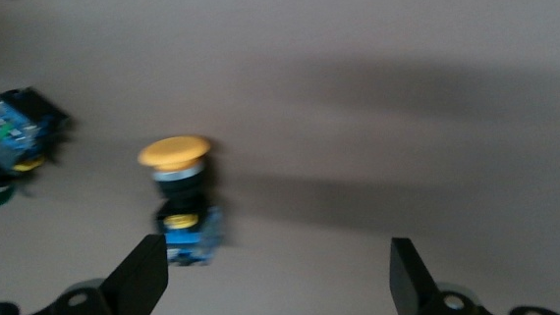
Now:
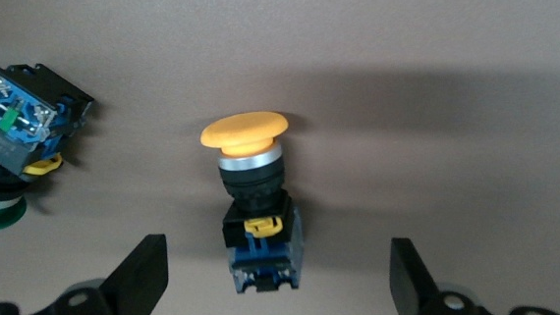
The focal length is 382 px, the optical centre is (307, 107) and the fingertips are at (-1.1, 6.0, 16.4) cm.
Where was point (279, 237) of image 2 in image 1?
[193, 229]
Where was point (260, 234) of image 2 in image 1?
[177, 226]
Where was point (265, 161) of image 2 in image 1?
[187, 175]
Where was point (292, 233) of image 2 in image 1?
[203, 226]
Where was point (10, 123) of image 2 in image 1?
[3, 134]
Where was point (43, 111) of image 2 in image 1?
[29, 127]
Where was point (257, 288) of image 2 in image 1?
[179, 264]
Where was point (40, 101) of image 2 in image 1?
[27, 120]
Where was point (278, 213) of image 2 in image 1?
[197, 211]
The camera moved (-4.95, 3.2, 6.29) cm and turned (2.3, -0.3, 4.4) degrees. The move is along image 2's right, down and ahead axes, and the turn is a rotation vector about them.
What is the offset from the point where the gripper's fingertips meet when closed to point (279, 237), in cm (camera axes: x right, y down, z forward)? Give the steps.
Same point in image 1: (193, 229)
Lens distortion: small
Without the rotation = (193, 229) rotated by (-2.3, 0.3, -4.4) degrees = (204, 254)
Parallax in x = 204 - 279 = -75 px
Pixels from centre = 204 - 307 = -103 px
Depth = (focal length * move right - pixels from centre * move ahead) / parallax = (382 * (-4.95) - (-103) * 6.29) / (-75) = (-1890.9 - (-647.87)) / (-75) = -1243.03 / (-75) = 16.6 cm
Right of the camera = (x - centre x) * depth / focal length = (279 - 307) * 16.6 / 382 = -1.2 cm
Down from the camera = (y - centre y) * depth / focal length = (237 - 107) * 16.6 / 382 = 5.6 cm
From the fingertips = (right, down, depth) - fingertips = (-1.2, 5.6, 16.6) - (-1.1, 6.0, 16.4) = (-0.1, -0.4, 0.2) cm
Between the fingers? yes
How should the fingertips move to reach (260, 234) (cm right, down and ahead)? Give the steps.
Same point in image 1: (177, 226)
Lens distortion: small
Without the rotation = (177, 226) rotated by (-2.3, 0.3, -4.4) degrees = (188, 253)
Parallax in x = 188 - 260 = -72 px
Pixels from centre = 188 - 307 = -119 px
Depth = (focal length * move right - pixels from centre * move ahead) / parallax = (382 * (-4.95) - (-119) * 6.29) / (-72) = (-1890.9 - (-748.51)) / (-72) = -1142.39 / (-72) = 15.9 cm
Right of the camera = (x - centre x) * depth / focal length = (260 - 307) * 15.9 / 382 = -2.0 cm
Down from the camera = (y - centre y) * depth / focal length = (234 - 107) * 15.9 / 382 = 5.3 cm
From the fingertips = (right, down, depth) - fingertips = (-2.0, 5.3, 15.9) - (-1.1, 6.0, 16.4) = (-0.9, -0.7, -0.5) cm
Between the fingers? yes
